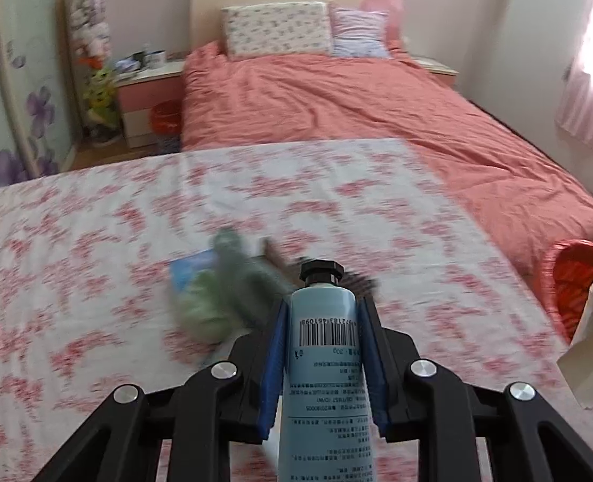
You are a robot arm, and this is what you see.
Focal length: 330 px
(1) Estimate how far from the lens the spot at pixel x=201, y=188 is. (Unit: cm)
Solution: Roughly 37.9 cm.
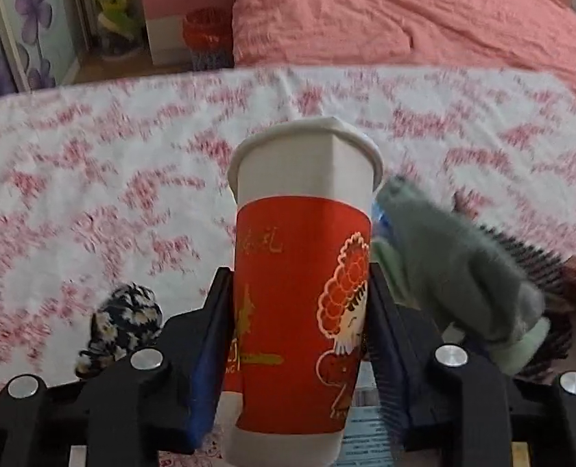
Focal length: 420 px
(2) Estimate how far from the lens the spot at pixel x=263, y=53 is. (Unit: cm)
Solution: Roughly 101.3 cm.
